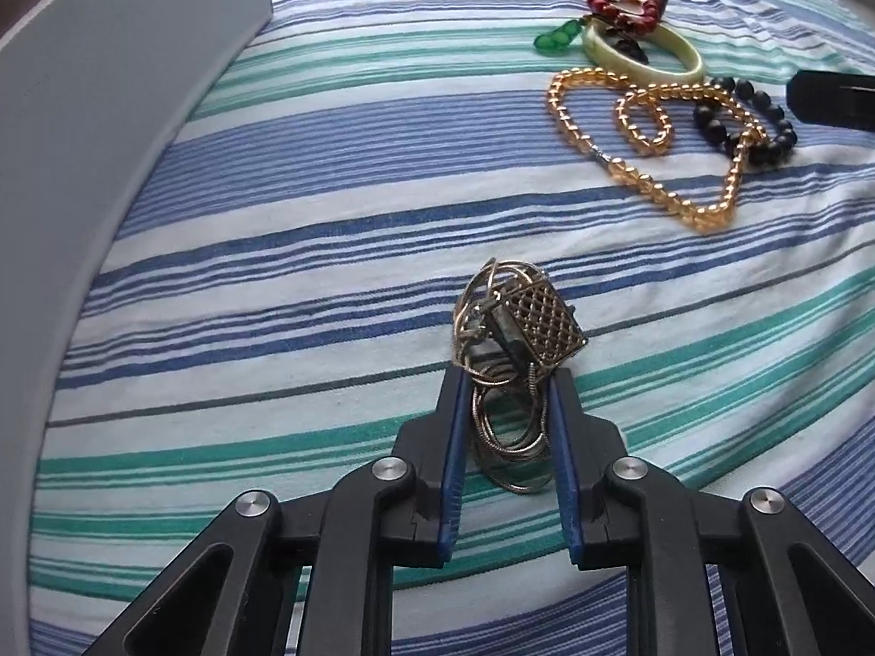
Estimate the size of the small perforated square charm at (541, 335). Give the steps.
Real size ≈ 2.5 cm
Edges: (508, 290), (562, 362)
Apparent size = sqrt((562 - 508)^2 + (362 - 290)^2) = 90 px
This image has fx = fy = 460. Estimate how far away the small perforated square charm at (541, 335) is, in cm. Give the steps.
Depth = focal length * real size / apparent size = 460 * 2.5 / 90 = 12.8 cm
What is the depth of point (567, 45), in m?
0.238
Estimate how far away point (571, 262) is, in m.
0.162
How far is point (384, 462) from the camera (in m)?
0.078
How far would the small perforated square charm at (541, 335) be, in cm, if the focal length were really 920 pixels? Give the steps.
Depth = focal length * real size / apparent size = 920 * 2.5 / 90 = 25.6 cm
